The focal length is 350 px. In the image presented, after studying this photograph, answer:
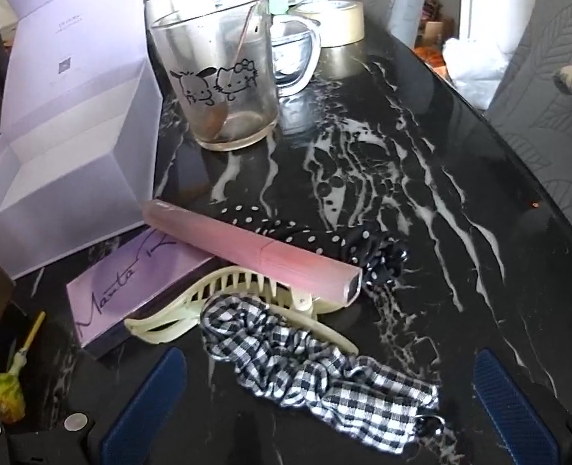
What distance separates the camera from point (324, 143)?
25.2cm

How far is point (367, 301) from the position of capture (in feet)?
0.519

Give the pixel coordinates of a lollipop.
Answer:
[3,395]

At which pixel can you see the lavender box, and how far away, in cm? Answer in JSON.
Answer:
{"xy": [68, 155], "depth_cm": 33.5}

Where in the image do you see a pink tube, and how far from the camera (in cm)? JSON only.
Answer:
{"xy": [251, 246], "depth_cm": 14.7}

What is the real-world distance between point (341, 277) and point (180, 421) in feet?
0.312

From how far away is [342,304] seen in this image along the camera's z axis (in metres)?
0.126

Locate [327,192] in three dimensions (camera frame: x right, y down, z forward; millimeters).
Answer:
(26, -25, 214)

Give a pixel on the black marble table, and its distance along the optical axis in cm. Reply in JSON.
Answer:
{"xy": [394, 172], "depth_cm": 21.7}

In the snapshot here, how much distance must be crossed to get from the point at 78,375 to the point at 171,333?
66 mm

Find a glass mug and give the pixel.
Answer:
(222,80)

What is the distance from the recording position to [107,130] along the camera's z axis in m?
0.350

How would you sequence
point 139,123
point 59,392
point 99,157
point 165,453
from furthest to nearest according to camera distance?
point 139,123
point 99,157
point 59,392
point 165,453

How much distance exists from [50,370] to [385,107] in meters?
0.313

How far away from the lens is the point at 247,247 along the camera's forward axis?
149mm

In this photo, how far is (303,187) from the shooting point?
0.222 meters

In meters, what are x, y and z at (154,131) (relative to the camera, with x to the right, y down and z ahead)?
(-0.125, -0.094, 0.306)

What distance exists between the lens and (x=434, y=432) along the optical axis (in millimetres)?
111

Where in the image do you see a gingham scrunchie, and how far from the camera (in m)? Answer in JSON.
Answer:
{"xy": [325, 378], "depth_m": 0.114}

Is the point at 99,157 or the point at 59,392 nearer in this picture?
the point at 59,392

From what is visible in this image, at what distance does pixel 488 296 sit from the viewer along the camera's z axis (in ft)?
0.478

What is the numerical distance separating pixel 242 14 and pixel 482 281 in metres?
0.208

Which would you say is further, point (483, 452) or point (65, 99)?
point (65, 99)
